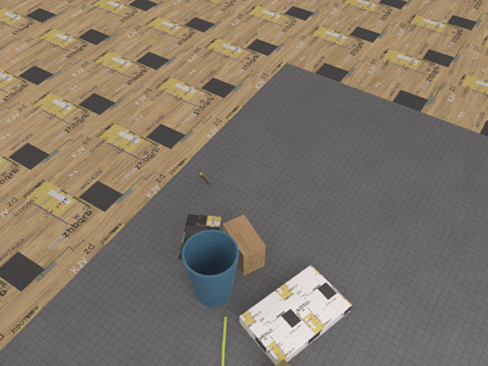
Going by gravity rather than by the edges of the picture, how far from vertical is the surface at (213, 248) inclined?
approx. 7°
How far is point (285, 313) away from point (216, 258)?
approx. 4.7 inches
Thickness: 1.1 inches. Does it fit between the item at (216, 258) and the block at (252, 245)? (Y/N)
N
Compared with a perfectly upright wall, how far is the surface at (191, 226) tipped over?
approx. 90°
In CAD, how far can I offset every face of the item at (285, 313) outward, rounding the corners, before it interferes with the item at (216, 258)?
approx. 1.3 inches
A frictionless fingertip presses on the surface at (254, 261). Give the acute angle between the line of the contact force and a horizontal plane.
approx. 0°
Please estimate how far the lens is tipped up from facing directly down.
approx. 42°
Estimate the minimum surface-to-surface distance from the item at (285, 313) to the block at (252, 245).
approx. 1.9 inches
